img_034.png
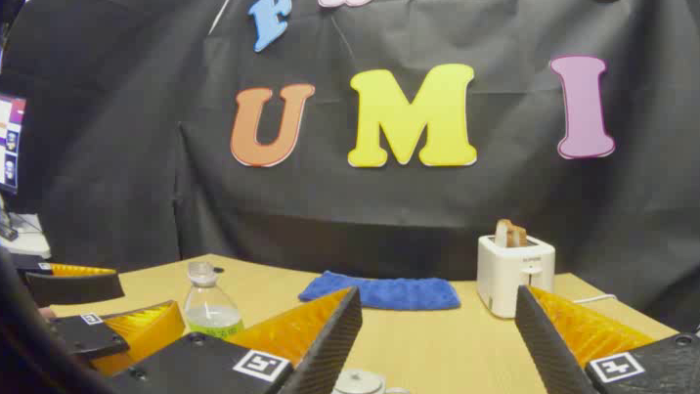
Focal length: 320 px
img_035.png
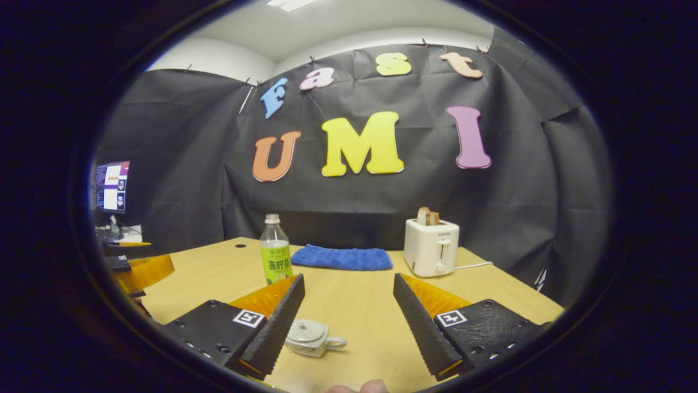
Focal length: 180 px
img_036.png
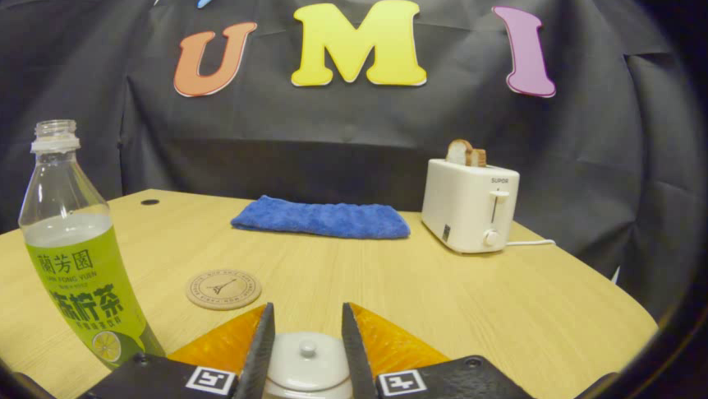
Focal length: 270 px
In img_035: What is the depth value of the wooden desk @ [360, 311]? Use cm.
27.6 cm.
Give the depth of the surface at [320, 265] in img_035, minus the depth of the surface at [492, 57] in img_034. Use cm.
-18.0 cm.
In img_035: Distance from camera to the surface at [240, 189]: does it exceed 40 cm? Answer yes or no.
Yes.
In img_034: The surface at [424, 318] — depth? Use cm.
57.0 cm.
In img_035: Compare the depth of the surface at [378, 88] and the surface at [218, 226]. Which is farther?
The surface at [218, 226].
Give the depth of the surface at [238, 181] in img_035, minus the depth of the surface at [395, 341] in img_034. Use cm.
37.6 cm.
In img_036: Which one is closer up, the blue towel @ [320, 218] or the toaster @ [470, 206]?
The toaster.
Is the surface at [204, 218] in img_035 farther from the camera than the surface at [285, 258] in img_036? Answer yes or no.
Yes.
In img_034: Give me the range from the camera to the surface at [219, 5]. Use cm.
111.4 cm.
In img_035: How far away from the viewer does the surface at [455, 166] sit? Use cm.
54.9 cm.
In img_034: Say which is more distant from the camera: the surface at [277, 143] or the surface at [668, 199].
The surface at [277, 143].
